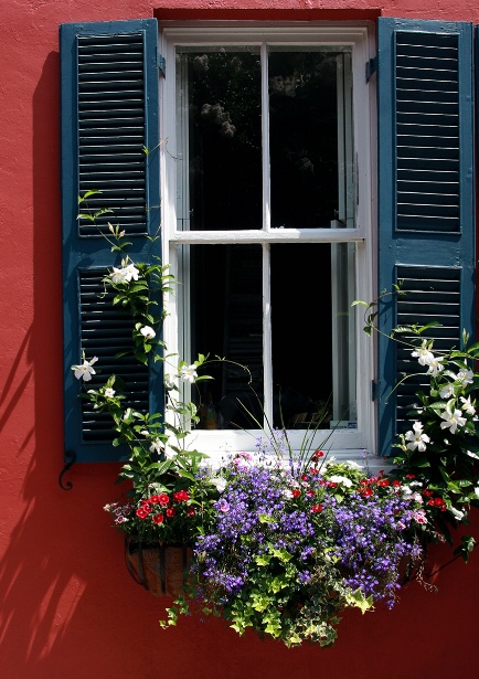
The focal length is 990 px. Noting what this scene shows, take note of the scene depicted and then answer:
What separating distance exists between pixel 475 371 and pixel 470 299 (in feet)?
0.95

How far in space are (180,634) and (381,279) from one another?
1641mm

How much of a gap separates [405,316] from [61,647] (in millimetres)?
1922

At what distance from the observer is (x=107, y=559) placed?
13.0 feet

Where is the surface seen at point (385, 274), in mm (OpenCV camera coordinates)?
(584, -260, 3944)

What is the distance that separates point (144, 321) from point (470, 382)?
51.0 inches

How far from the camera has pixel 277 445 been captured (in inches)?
158

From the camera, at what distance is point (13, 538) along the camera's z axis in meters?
3.98

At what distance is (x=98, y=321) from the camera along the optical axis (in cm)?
393

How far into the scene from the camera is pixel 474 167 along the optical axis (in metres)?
4.01

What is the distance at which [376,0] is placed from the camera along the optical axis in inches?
159

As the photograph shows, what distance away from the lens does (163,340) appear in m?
3.99

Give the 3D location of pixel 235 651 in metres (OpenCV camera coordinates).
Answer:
(-0.02, 1.26, 3.96)

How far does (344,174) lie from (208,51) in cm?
78

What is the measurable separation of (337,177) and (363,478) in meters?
1.30

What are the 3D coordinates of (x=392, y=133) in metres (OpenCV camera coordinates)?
(0.61, -0.82, 3.96)

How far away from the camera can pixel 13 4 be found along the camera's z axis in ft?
13.3

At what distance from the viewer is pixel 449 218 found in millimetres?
3982
